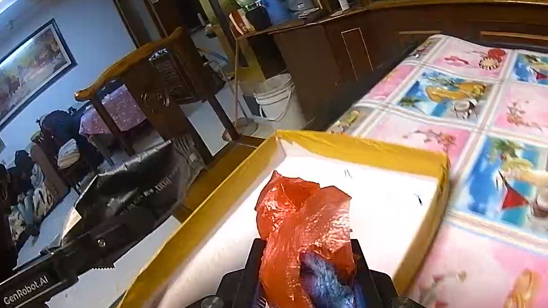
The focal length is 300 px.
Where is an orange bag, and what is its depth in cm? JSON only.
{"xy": [300, 216], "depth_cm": 11.2}
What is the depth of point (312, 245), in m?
0.10
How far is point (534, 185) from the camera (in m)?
0.24
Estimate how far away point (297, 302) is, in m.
0.09
